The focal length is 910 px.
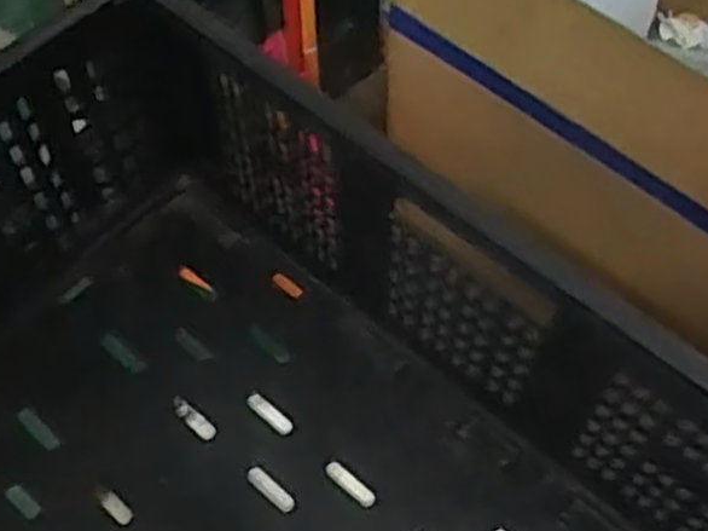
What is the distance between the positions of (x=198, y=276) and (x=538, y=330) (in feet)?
1.033

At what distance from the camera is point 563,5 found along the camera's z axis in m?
0.914

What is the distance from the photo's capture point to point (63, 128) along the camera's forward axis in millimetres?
651

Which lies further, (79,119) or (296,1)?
(296,1)

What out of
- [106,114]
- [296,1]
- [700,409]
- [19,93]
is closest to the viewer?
[700,409]

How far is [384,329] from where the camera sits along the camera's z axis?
2.322 feet

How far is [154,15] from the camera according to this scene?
61.2 centimetres

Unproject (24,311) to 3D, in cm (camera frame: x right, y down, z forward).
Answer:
(-25.0, 3.4, 70.1)

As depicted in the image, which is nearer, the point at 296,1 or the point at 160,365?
the point at 160,365

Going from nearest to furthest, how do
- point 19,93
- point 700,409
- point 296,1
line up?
point 700,409 → point 19,93 → point 296,1

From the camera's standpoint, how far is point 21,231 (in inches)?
25.95

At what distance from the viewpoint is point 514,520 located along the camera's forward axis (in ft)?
2.087

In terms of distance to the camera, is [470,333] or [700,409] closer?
[700,409]

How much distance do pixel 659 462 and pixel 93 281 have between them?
0.446m

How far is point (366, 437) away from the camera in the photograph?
0.665 m

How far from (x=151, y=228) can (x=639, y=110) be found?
0.501 meters

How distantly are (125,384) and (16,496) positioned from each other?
0.104 m

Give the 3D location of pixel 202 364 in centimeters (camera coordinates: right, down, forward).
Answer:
(-11.4, 7.4, 69.6)

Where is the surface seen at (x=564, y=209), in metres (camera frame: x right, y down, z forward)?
(0.245, -0.065, 1.044)

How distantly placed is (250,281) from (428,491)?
0.720ft

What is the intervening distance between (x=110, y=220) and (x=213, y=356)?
0.142 metres

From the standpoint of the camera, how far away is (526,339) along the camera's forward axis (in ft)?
1.777

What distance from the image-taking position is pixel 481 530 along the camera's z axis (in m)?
0.630
